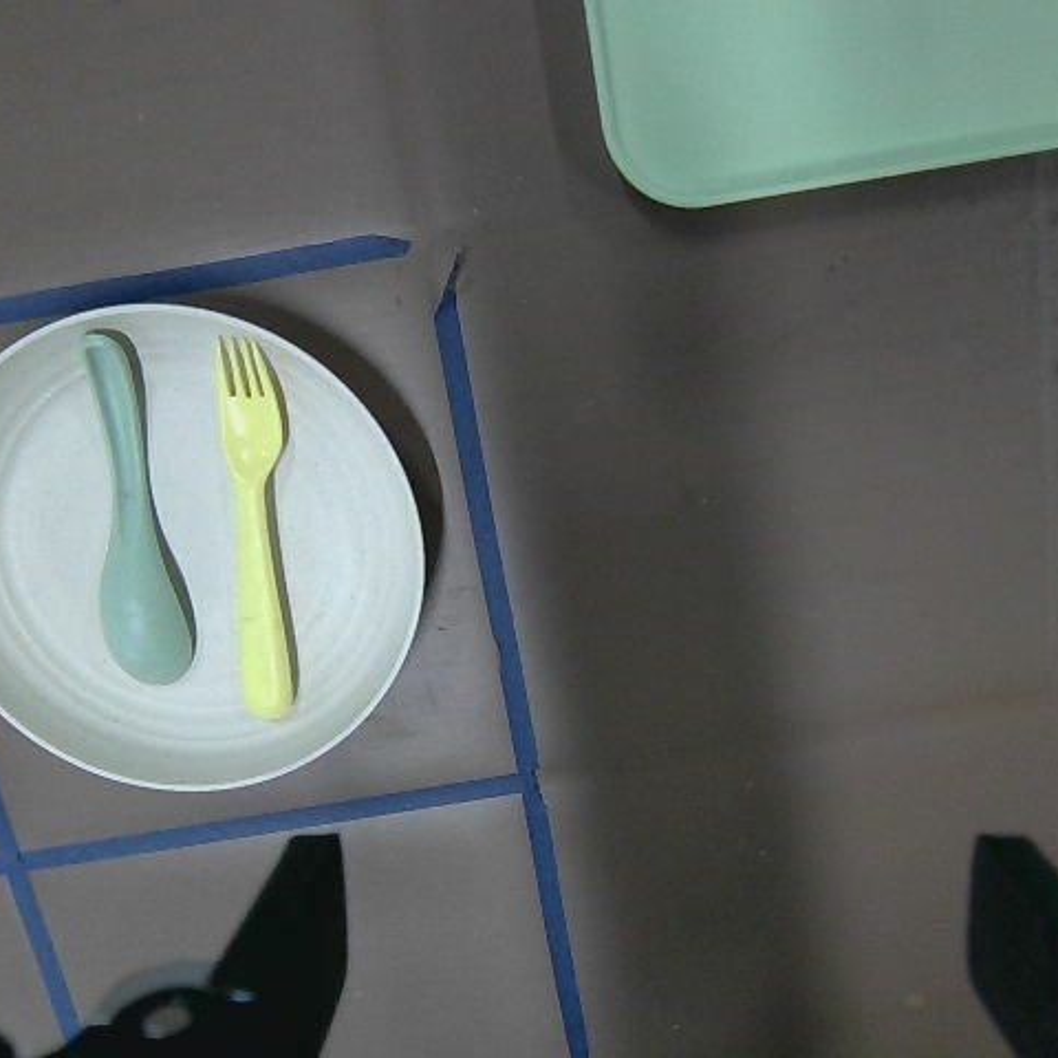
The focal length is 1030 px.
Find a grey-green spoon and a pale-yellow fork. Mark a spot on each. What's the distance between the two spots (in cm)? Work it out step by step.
Grey-green spoon: at (133, 541), depth ≈ 42.6 cm
Pale-yellow fork: at (252, 532), depth ≈ 42.4 cm
Gap in the image plane ≈ 5.0 cm
Depth gap = 42.6 - 42.4 = 0.2 cm
Total distance = √(gap in the image plane² + depth gap²) = √(5.0² + 0.2²) = 5.0 cm
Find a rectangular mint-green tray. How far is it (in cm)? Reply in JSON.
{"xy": [942, 89], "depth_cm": 39.5}
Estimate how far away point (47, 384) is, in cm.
41.1
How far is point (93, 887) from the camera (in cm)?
48.0
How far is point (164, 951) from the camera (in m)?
0.490
